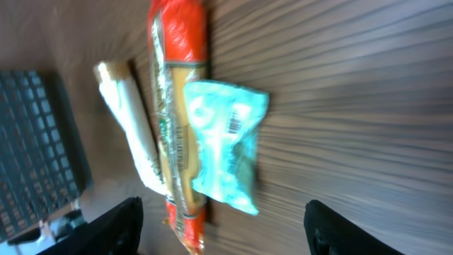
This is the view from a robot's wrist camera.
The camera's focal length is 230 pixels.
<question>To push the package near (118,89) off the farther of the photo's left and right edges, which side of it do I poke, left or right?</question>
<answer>left</answer>
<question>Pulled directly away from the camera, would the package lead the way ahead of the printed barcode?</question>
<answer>yes</answer>
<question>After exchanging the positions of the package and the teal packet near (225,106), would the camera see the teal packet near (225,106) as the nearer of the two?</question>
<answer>no</answer>
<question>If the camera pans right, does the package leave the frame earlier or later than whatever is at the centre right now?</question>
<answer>earlier</answer>
